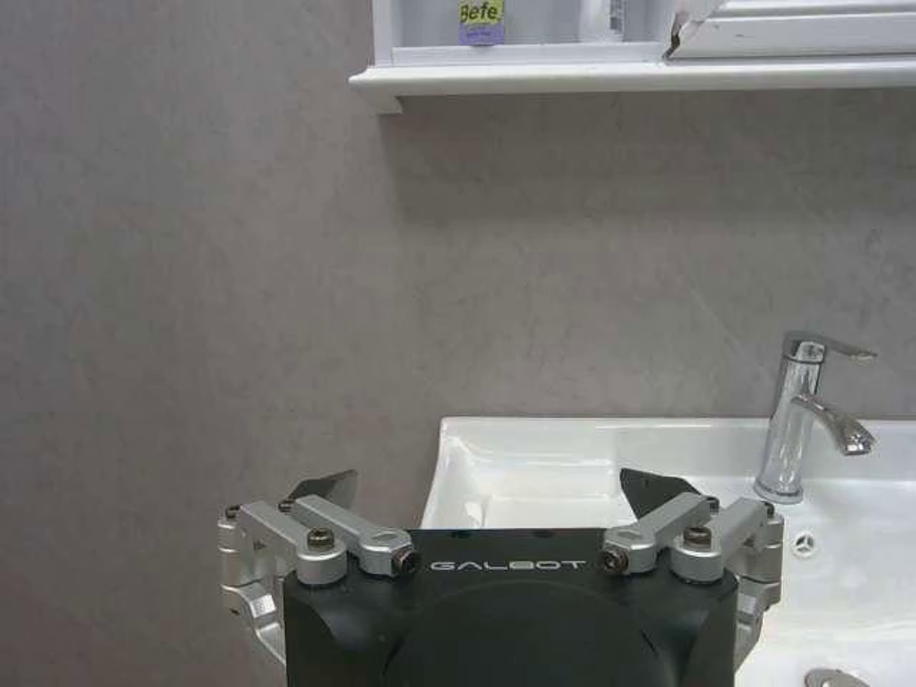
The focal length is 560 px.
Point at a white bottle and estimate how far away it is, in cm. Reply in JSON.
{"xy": [606, 27], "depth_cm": 53.5}
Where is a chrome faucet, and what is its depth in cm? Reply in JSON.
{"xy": [806, 349], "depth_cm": 57.6}
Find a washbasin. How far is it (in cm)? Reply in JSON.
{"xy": [507, 471], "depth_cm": 66.2}
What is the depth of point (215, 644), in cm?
81.6
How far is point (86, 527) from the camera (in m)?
0.781
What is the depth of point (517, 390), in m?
0.703
